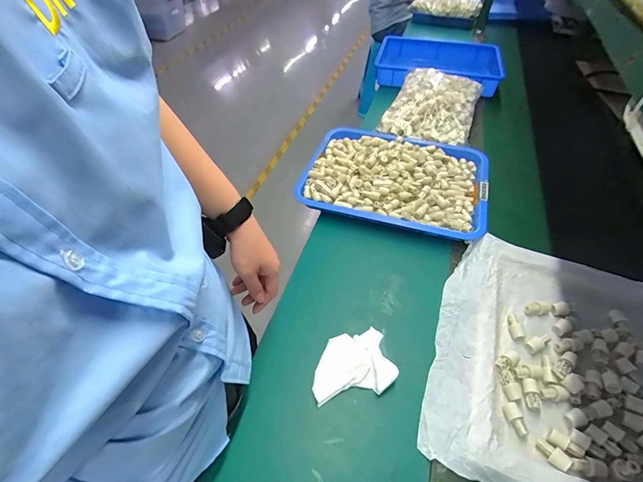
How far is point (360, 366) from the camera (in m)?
0.55
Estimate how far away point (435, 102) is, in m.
0.99
